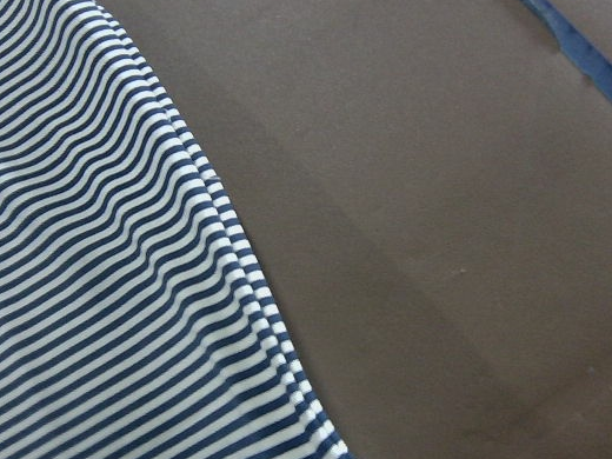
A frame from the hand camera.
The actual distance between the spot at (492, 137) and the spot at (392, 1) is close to seven centimetres.
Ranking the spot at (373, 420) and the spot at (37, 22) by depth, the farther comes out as the spot at (37, 22).
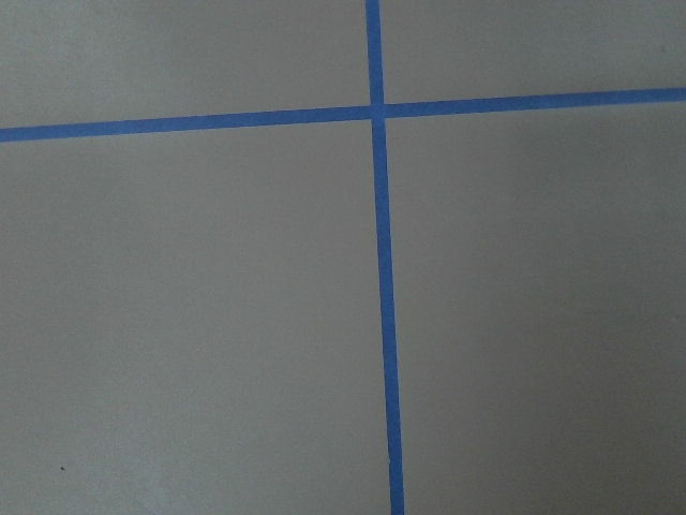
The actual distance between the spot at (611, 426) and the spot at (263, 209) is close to thirty centimetres.
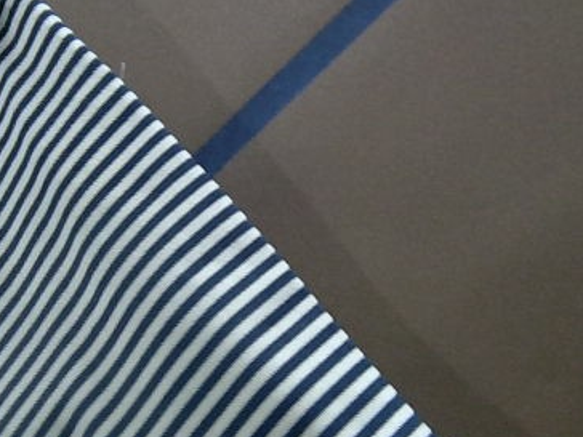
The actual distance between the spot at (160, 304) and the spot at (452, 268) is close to eight centimetres.
